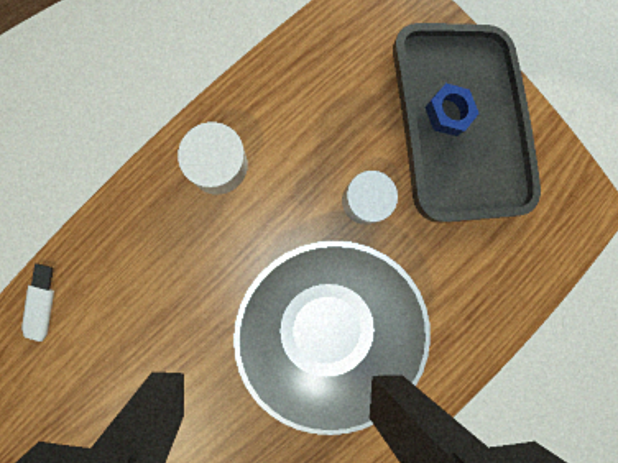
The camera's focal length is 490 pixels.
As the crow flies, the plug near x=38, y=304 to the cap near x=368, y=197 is 25cm.
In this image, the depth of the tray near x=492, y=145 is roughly 35cm.
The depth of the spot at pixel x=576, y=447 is 35cm.
